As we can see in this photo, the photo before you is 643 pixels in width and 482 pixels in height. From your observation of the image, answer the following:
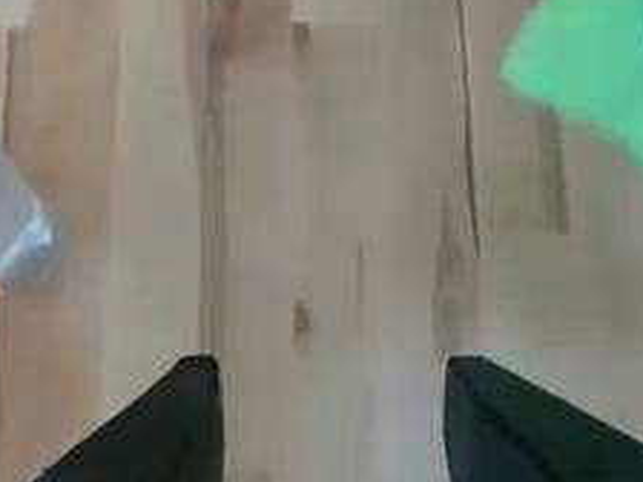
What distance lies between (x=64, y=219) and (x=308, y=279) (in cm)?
12.1

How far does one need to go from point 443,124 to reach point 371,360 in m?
0.12

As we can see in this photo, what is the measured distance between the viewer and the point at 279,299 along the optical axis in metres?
0.44

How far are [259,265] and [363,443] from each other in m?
0.10

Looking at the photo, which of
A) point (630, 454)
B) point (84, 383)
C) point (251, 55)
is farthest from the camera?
point (251, 55)

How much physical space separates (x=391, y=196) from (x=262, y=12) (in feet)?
0.39

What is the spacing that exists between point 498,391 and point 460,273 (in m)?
0.35

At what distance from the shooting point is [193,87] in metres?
0.47

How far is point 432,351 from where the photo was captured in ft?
1.43

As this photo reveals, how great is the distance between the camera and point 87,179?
1.475 feet

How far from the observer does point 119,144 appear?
455mm

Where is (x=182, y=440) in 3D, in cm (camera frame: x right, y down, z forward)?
(-1.2, 1.8, 8.1)

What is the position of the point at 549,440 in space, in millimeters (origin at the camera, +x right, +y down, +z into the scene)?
(20, 18, 83)

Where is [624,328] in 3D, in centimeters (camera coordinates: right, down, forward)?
(14.0, 4.1, 44.3)

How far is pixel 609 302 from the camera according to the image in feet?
1.46

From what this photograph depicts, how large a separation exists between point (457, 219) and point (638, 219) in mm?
87

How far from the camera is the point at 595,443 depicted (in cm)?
8.4

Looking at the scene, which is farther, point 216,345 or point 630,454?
point 216,345

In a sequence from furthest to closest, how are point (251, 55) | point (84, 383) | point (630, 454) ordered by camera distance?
point (251, 55) → point (84, 383) → point (630, 454)

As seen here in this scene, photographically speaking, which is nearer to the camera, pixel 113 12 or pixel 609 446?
pixel 609 446

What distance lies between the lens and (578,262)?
0.45 metres

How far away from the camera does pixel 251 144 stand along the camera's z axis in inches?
18.05

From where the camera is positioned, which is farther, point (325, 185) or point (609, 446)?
point (325, 185)
